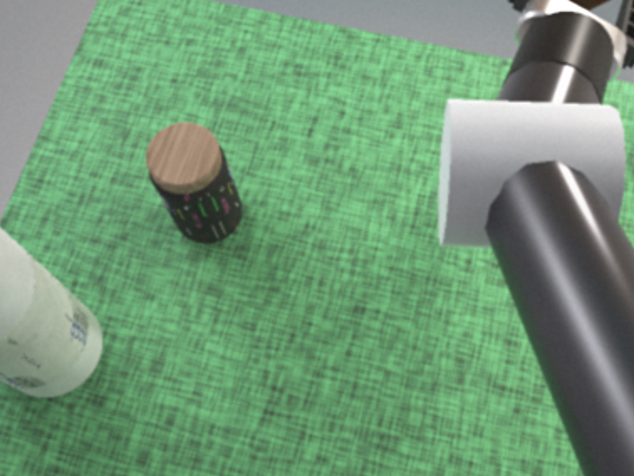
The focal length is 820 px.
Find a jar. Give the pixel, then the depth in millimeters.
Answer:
(195, 181), 636 millimeters

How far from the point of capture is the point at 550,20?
493 millimetres

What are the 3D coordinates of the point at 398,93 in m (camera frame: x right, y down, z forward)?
(0.079, -0.140, 0.792)

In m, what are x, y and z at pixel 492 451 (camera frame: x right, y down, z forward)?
(0.142, 0.173, 0.662)

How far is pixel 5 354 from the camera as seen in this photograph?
1.904 ft

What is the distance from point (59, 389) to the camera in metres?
0.687

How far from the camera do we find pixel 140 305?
727mm

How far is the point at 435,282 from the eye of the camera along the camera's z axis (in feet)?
2.357

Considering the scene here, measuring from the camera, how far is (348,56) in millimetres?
811

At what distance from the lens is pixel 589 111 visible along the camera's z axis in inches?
15.73

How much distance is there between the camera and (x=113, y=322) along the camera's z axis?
0.722m
